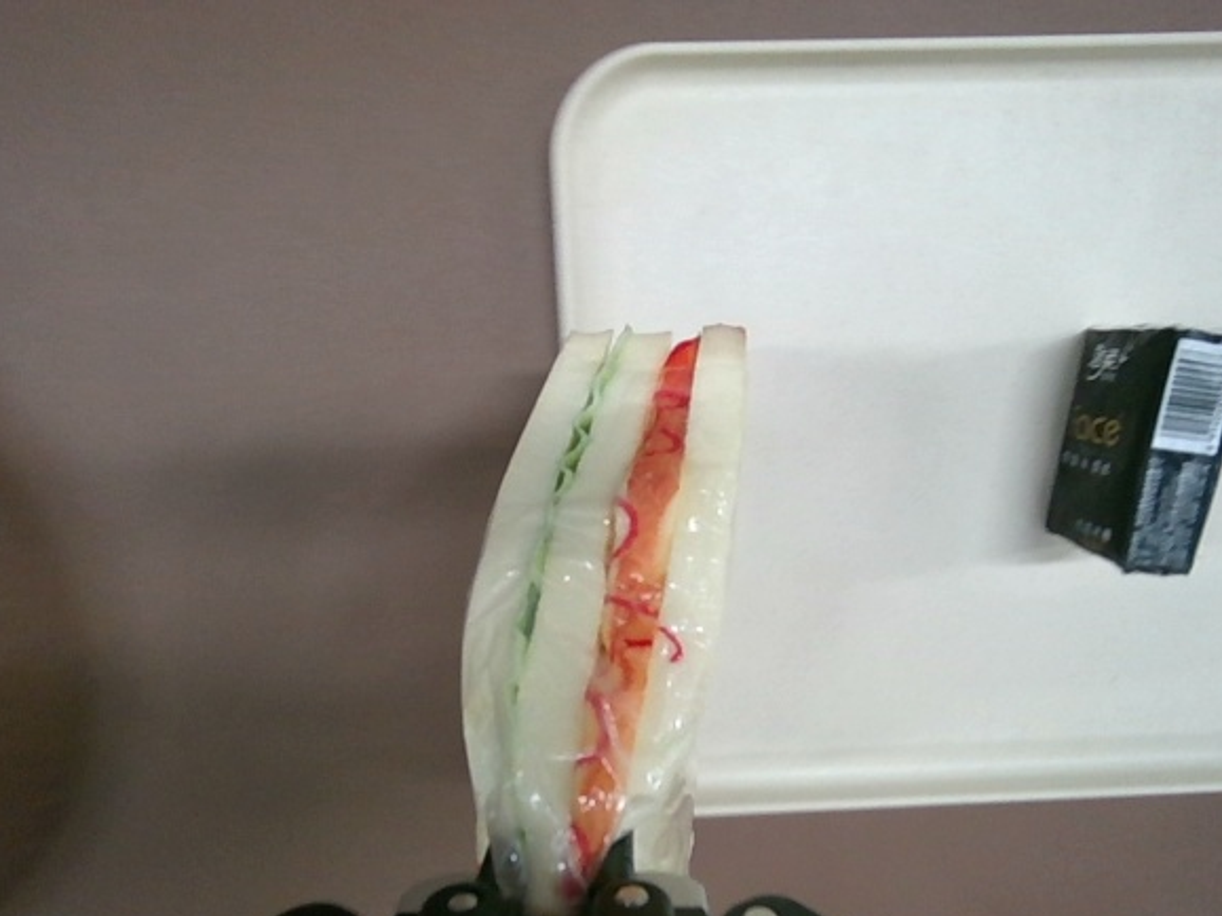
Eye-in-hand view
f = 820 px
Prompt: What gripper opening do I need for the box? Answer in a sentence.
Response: The width of the box is 2.0 in.

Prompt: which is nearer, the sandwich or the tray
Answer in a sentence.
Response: Depth-wise, of the sandwich and the tray, the nearer is the sandwich.

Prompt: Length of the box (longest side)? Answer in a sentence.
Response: Physically, the box is about 2.9 in in length.

